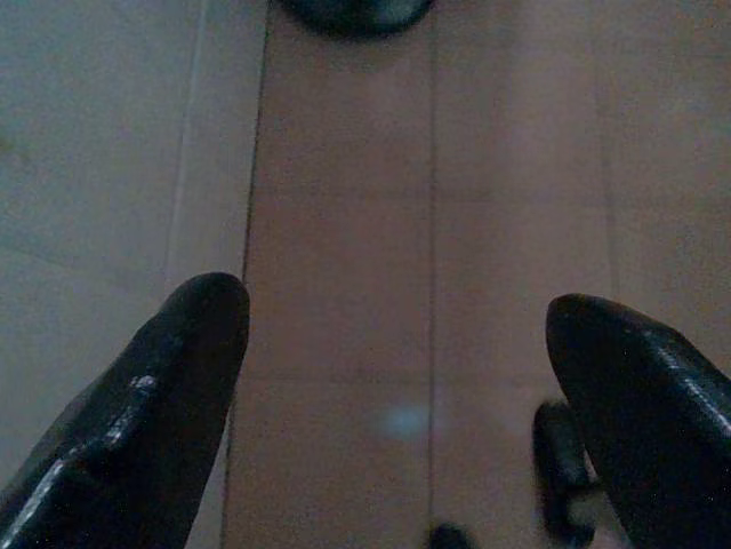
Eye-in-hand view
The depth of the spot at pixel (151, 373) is 6.3 cm.
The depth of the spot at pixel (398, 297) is 68.5 cm.
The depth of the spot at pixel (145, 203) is 34.6 cm.
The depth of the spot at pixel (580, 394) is 8.9 cm.
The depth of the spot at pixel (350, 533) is 62.9 cm.
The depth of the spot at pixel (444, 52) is 75.7 cm.
